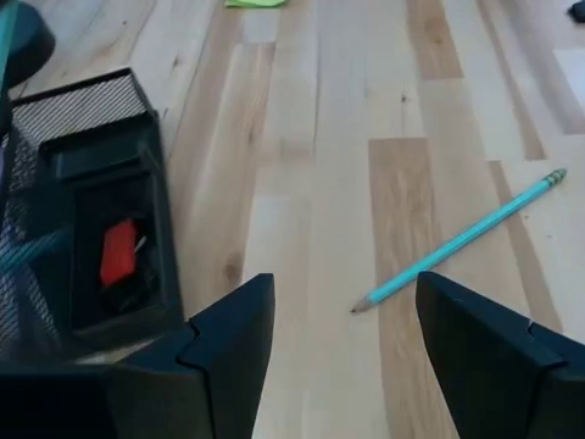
(1) Check whether the red block sits less than 8 cm away from the jaw tips. Return JSON.
Solution: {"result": false}
